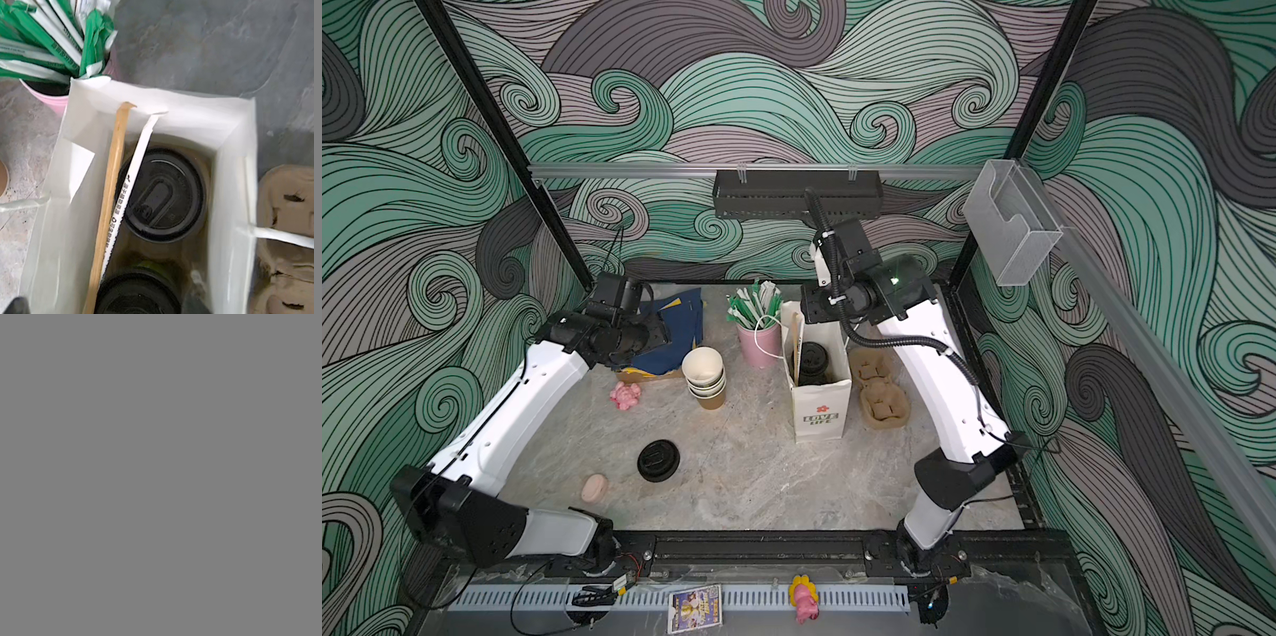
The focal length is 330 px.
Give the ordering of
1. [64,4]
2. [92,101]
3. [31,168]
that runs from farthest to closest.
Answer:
[31,168] > [64,4] > [92,101]

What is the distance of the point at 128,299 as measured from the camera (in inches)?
11.56

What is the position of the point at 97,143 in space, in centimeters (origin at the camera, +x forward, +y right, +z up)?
(24.9, -4.6, 1.0)

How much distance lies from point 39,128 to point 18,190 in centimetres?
8.9

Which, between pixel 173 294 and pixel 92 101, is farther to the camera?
pixel 173 294

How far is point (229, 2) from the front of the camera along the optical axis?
48.2 cm

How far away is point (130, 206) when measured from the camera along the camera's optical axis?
31.8 centimetres

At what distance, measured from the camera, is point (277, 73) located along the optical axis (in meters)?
0.47

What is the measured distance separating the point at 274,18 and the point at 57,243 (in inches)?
16.39

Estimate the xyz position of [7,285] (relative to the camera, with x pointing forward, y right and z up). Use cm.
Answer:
(43.6, -20.6, -16.4)

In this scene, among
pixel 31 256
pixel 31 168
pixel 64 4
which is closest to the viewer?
pixel 31 256

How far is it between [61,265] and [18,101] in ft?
1.01

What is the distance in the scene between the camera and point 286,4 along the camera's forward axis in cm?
48.1

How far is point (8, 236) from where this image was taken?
0.44m

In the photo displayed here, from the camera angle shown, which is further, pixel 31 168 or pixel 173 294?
pixel 31 168

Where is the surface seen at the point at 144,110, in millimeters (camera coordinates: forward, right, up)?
(230, -10, 31)

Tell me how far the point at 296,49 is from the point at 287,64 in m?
0.02

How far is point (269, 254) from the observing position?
383 millimetres

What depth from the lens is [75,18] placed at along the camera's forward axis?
1.009 feet

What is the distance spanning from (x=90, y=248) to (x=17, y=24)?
21.0 cm

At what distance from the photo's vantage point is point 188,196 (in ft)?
1.05

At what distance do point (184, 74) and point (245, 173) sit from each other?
0.29 m

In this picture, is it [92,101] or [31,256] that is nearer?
[31,256]
